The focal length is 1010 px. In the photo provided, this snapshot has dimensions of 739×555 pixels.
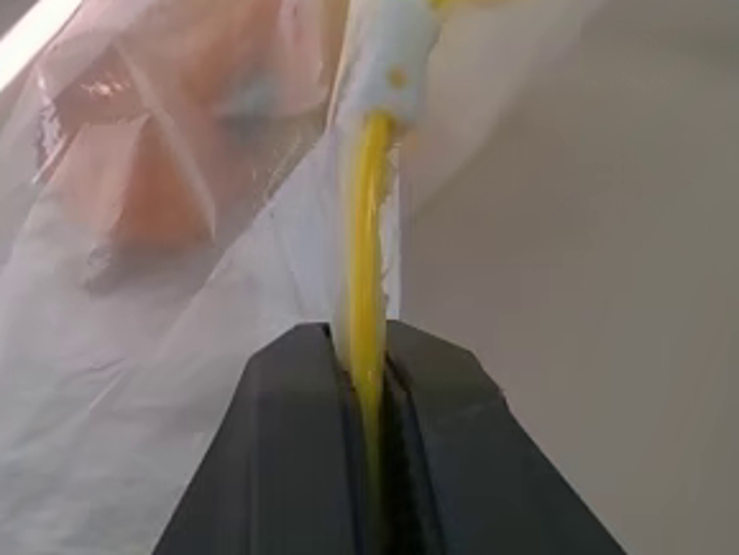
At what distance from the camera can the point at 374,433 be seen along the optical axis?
0.273 feet

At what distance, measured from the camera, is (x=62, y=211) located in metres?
0.223

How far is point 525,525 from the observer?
0.070 m

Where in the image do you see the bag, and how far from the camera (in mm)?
[98,269], 206 mm

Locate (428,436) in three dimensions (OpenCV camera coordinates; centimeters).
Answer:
(0.4, 1.2, 7.5)

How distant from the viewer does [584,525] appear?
0.231 ft

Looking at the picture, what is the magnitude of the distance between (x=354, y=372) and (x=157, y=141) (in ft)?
0.479

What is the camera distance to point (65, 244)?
0.709 feet

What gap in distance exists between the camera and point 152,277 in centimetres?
19.7

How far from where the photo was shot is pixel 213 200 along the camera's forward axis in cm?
20.3

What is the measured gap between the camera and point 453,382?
0.081 meters

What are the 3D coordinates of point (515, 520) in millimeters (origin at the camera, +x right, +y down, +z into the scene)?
(10, 16, 70)
